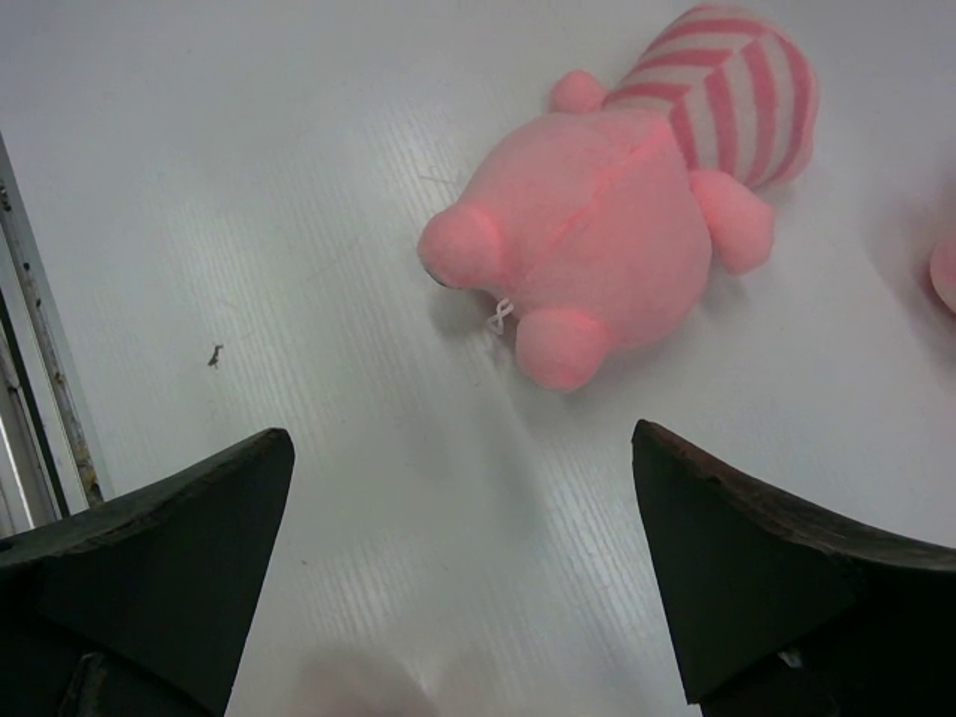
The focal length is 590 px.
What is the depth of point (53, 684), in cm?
6.8
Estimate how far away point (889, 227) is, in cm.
31.3
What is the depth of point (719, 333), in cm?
30.5
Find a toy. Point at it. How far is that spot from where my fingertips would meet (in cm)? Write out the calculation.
Where the fingertips would meet: at (460, 439), depth ≈ 14.9 cm
Toy: at (589, 220), depth ≈ 23.5 cm
Forward = object depth − fingertip depth = 23.5 − 14.9 = 8.6 cm
Right of the fingertips ≈ 4.8 cm
Down from the fingertips ≈ -7.6 cm
Distance = √(forward² + right² + down²) = √(8.6² + 4.8² + (-7.6)²) = 12.4 cm
